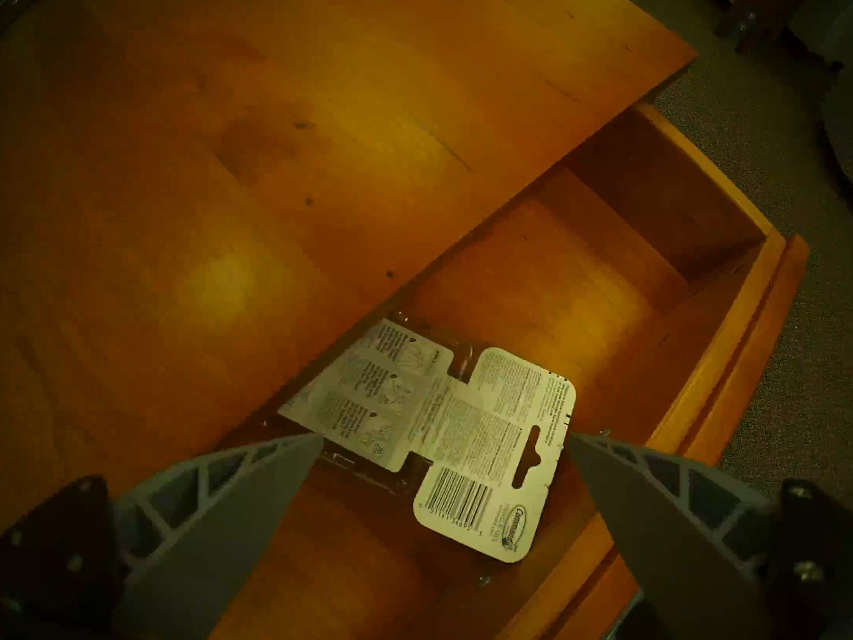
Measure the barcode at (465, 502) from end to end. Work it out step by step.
True size ~ 2.8 cm
Edges: (432, 487), (485, 511)
Apparent size = sqrt((485 - 432)**2 + (511 - 487)**2) = 58 px
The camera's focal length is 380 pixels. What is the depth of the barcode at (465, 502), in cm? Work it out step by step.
Depth = focal length * true size / apparent size = 380 * 2.8 / 58 = 18.3 cm
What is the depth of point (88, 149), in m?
0.127
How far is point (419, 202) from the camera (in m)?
0.142
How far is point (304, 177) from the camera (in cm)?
13.8
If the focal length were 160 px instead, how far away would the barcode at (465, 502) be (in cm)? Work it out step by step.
Depth = focal length * true size / apparent size = 160 * 2.8 / 58 = 7.7 cm
